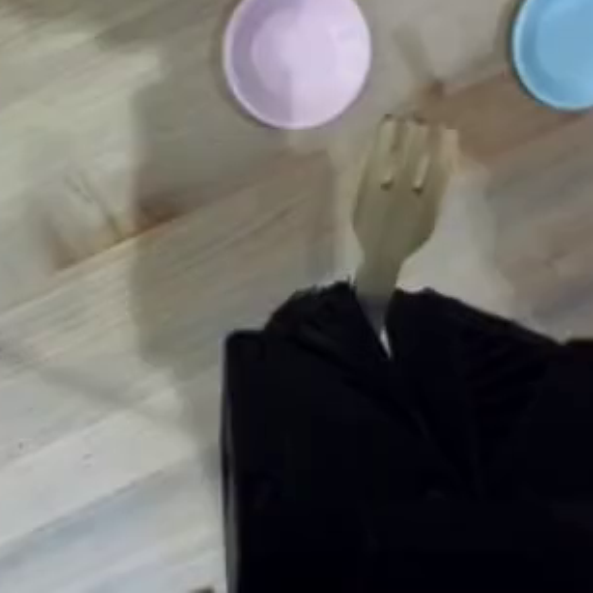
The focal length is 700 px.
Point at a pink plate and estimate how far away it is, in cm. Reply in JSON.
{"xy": [296, 53], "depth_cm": 37.7}
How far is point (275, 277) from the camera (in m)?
0.41
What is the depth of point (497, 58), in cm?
39.8
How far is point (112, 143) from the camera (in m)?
0.38
